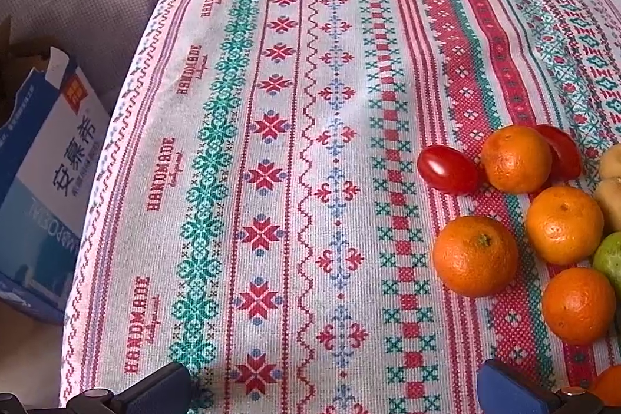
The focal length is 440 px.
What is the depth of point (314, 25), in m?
0.237
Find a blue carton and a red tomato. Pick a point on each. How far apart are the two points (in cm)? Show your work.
Blue carton: pixel (35, 171), depth ≈ 35.0 cm
Red tomato: pixel (447, 171), depth ≈ 17.7 cm
Gap in the image plane ≈ 34.4 cm
Depth gap = 35.0 − 17.7 = 17.3 cm
Total distance = √(gap in the image plane² + depth gap²) = √(34.4² + 17.3²) = 38.5 cm
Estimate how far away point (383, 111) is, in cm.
20.0
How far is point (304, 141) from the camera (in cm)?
20.0
